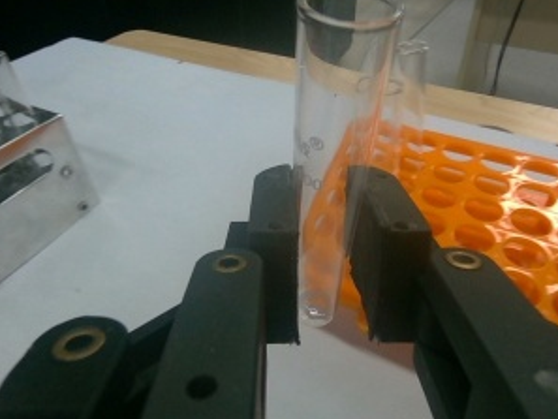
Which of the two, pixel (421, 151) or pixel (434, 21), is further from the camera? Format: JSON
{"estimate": "pixel (434, 21)"}
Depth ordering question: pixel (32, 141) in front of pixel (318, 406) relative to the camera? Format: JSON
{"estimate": false}
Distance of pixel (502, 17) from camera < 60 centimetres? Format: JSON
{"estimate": false}
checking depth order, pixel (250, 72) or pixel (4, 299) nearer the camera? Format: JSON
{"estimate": "pixel (4, 299)"}
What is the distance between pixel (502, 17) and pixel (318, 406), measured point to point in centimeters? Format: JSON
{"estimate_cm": 144.9}
